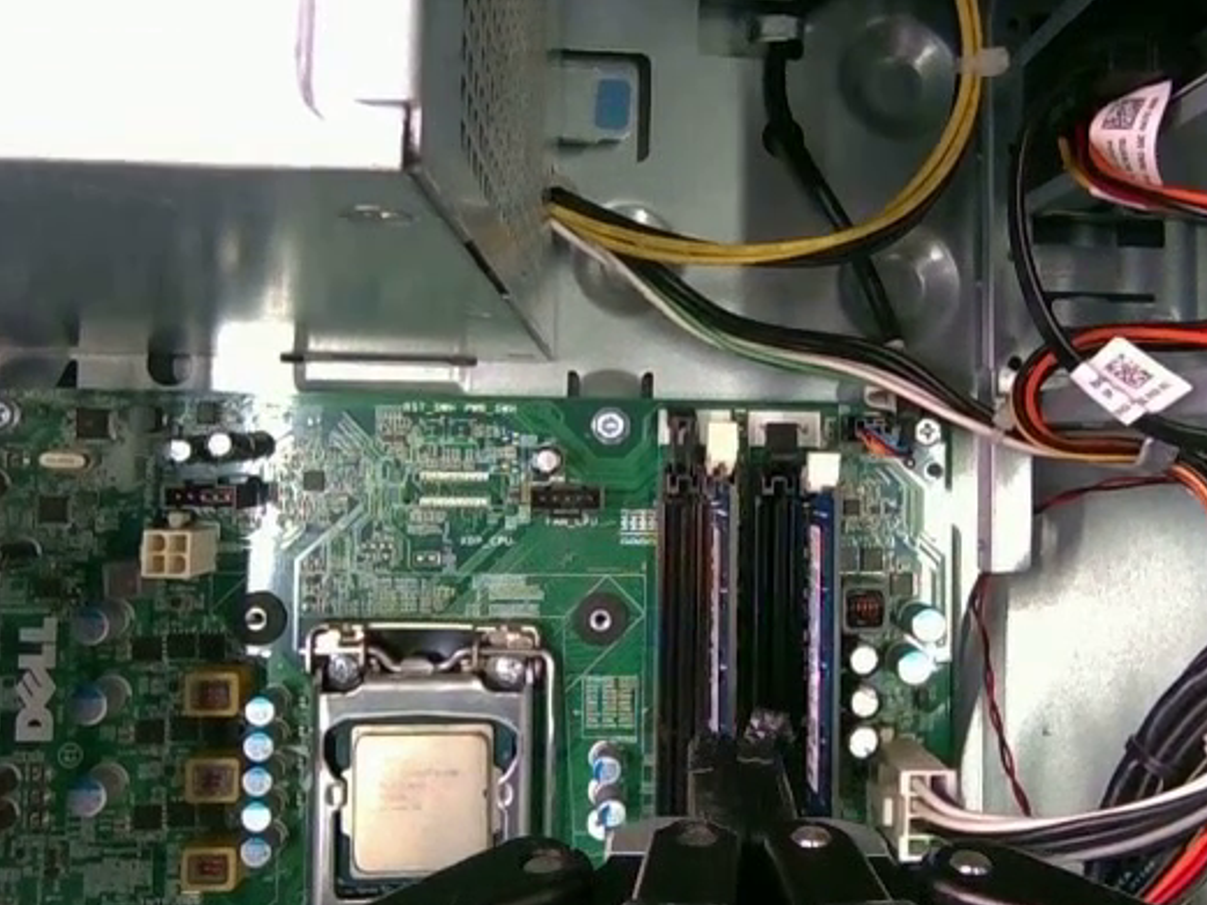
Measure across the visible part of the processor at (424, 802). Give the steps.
Actual size: about 3.0 cm
Edge pixels: (348, 802), (489, 802)
Size in pixels = 489 - 348 = 141 px
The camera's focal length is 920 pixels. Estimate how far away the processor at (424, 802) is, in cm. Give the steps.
Distance = focal length * actual size / size in pixels = 920 * 3.0 / 141 = 19.6 cm
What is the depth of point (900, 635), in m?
0.21
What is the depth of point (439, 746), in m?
0.20
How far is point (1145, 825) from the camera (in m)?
0.16
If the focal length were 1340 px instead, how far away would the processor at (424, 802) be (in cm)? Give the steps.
Distance = focal length * actual size / size in pixels = 1340 * 3.0 / 141 = 28.5 cm
